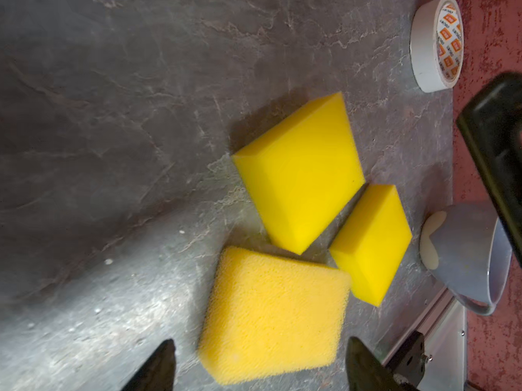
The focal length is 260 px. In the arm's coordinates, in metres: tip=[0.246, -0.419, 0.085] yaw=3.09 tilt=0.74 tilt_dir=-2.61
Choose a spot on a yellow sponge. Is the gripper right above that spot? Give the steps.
Yellow sponge: at (277, 303)
Where the gripper would land: (180, 288)
Error right in the image ~ 0.053 m
Error up in the image ~ -0.014 m
Image right, in the arm's axes = (cos(yaw), sin(yaw)) = (cos(3.09), sin(3.09)) = (-0.999, 0.052)
Image up, in the arm's axes = (-sin(yaw), cos(yaw)) = (-0.052, -0.999)
Move = error right * image right + error up * image up = 0.053 * (-0.999, 0.052) + (-0.014) * (-0.052, -0.999) = (-0.052, 0.017) m
Target = tip + move = (0.246, -0.419) + (-0.052, 0.017) = (0.194, -0.402) m
Length of the move = sqrt((-0.052)**2 + 0.017**2) = 0.055 m
Lined up (within 0.02 m)? 0.055 >= 0.02, so no
